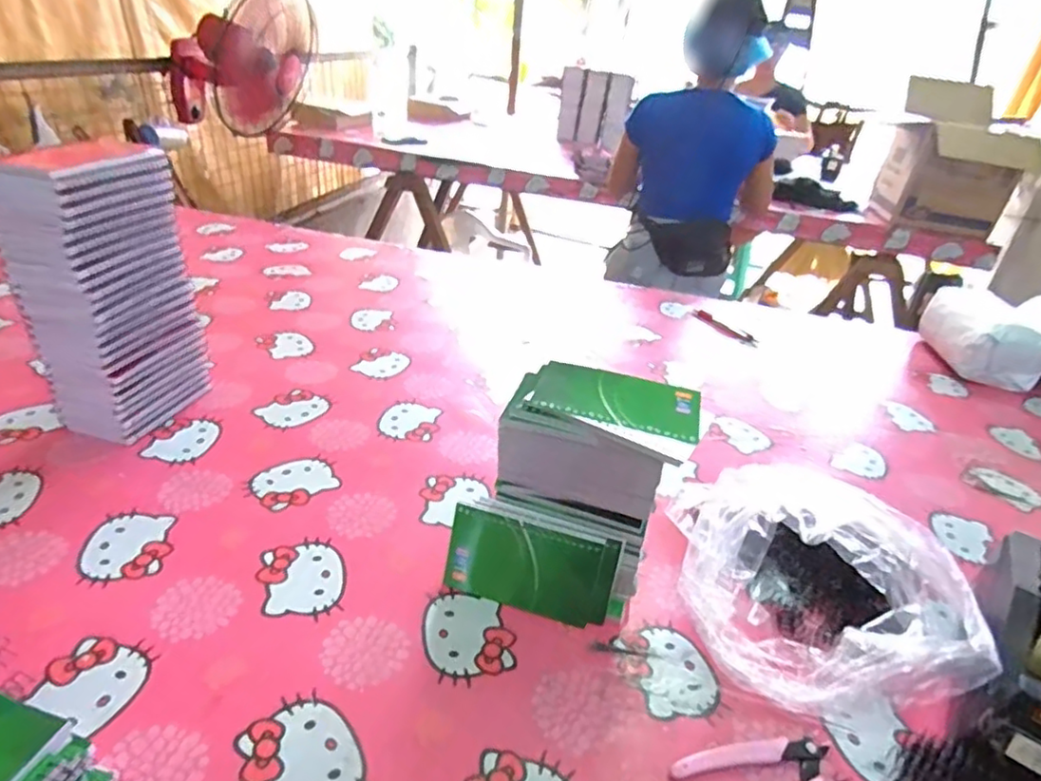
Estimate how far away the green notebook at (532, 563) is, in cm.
53.0
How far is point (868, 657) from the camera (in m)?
0.451
